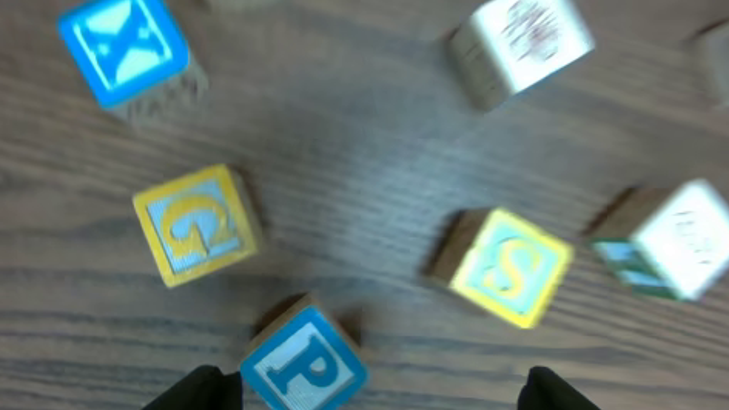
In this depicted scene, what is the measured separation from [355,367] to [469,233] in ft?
0.19

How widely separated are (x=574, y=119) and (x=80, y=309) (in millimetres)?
197

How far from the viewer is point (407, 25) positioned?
0.19m

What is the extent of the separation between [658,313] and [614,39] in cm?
11.1

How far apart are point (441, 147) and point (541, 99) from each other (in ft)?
0.15

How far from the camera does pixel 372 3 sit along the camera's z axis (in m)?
0.19

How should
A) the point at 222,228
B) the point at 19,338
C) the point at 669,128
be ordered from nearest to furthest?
the point at 222,228 → the point at 19,338 → the point at 669,128

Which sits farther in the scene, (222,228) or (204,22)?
(204,22)

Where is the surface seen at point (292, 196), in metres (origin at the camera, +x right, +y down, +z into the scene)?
(-0.027, -0.003, 0.184)

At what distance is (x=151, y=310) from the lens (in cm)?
17.7

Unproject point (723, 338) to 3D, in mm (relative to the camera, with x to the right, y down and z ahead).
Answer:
(145, 54, 199)

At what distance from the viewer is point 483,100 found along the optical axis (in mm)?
190

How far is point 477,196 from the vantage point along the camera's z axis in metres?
0.19

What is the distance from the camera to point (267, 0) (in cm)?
18.4

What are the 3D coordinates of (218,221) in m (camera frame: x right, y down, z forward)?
(-0.044, 0.005, 0.151)

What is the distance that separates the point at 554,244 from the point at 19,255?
0.598 feet

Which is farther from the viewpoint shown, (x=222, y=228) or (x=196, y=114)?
(x=196, y=114)

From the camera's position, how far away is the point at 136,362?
175mm

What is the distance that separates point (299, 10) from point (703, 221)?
0.16 metres

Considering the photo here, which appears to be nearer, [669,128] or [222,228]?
[222,228]

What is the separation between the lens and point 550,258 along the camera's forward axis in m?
0.16

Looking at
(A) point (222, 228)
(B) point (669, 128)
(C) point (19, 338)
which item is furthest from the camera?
(B) point (669, 128)

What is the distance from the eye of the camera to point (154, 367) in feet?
0.58
